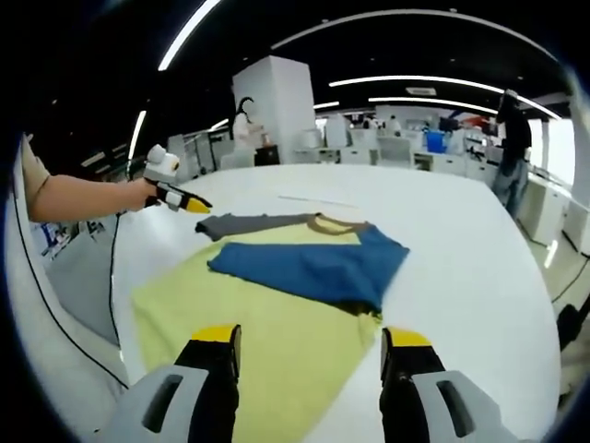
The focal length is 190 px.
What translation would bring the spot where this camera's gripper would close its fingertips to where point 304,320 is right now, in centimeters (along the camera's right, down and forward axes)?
(-1.2, 4.0, 7.7)

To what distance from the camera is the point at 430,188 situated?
56.2cm

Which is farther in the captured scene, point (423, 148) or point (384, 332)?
point (423, 148)

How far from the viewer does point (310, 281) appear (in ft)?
0.846

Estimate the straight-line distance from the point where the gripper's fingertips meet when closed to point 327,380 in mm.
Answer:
75

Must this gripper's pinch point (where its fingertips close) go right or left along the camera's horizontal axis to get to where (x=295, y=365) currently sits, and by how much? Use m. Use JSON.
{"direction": "left", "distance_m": 0.020}

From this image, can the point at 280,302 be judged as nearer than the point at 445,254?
Yes

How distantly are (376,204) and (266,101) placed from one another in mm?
2966

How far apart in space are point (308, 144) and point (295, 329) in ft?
9.042

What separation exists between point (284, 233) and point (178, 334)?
0.896 feet

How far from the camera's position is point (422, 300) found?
0.651 feet

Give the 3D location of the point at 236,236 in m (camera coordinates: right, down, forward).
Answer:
(-0.148, 0.002, 0.403)

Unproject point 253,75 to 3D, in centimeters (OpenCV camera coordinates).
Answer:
(-85.4, -267.7, 235.7)

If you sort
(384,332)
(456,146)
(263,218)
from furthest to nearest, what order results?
(456,146)
(263,218)
(384,332)

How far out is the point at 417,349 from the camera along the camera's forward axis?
0.229 feet

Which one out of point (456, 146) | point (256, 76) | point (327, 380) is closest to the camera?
point (327, 380)

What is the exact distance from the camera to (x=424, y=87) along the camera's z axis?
144.37 inches

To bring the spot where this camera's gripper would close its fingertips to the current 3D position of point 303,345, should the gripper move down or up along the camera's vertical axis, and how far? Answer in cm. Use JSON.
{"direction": "down", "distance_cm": 5.6}

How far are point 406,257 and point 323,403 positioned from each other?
0.780ft

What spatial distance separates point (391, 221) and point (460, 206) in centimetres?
26.4

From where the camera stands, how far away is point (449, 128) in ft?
12.728

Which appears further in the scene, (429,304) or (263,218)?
(263,218)

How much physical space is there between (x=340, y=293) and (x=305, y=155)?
9.337 ft

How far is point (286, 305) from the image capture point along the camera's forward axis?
0.228 m

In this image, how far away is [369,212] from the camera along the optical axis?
0.439 meters

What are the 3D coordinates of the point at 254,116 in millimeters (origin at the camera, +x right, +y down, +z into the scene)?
(-844, -1997, 2765)

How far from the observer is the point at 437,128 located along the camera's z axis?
4424 millimetres
